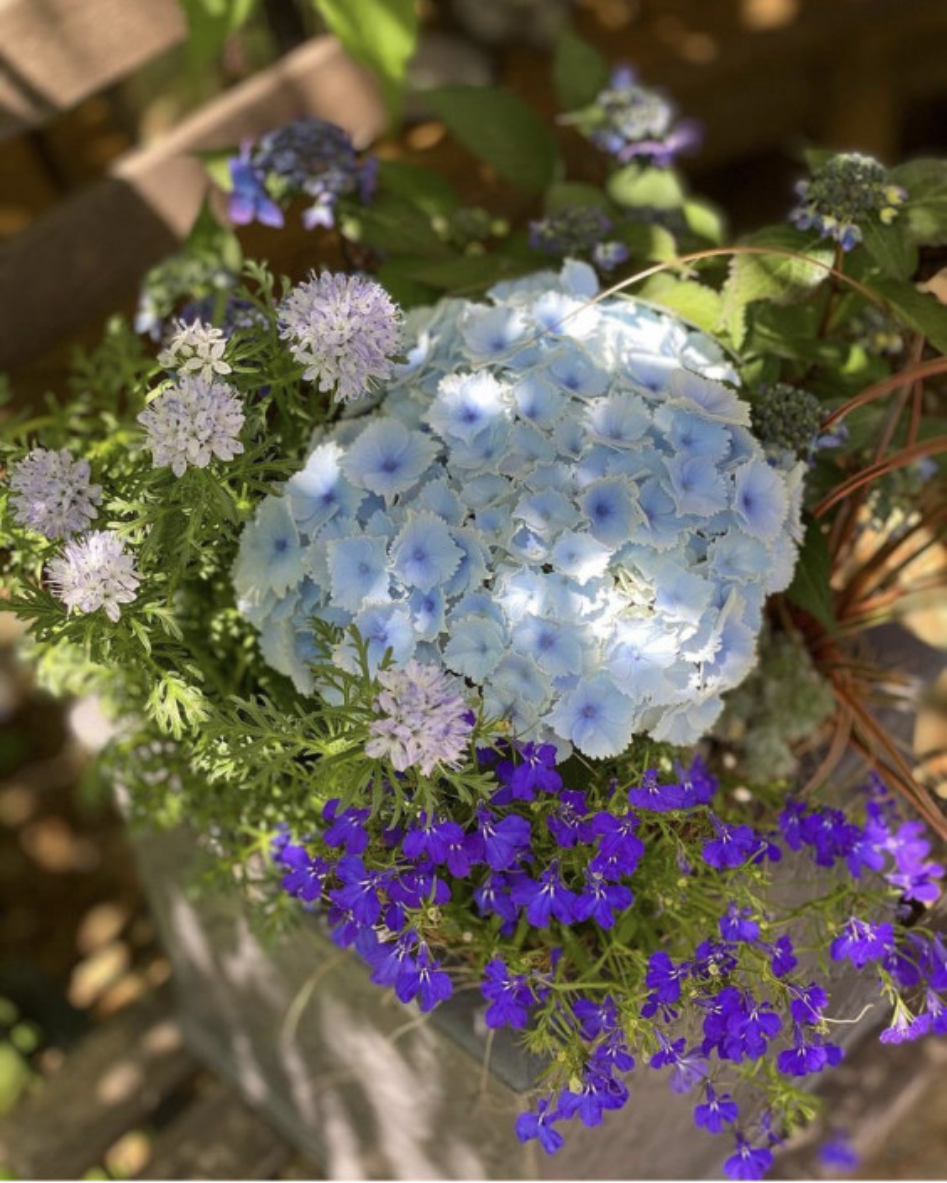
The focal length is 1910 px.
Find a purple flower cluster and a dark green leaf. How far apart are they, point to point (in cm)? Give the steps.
Purple flower cluster: at (298, 173), depth ~ 77.3 cm
Dark green leaf: at (499, 133), depth ~ 85.4 cm
Offset in the image plane ~ 9.0 cm
Depth offset = 85.4 - 77.3 = 8.1 cm
Total distance = sqrt(offset in the image plane**2 + depth offset**2) = sqrt(9.0**2 + 8.1**2) = 12.1 cm
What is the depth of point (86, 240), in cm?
92.8
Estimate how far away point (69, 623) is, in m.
0.648
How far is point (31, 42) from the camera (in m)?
0.856
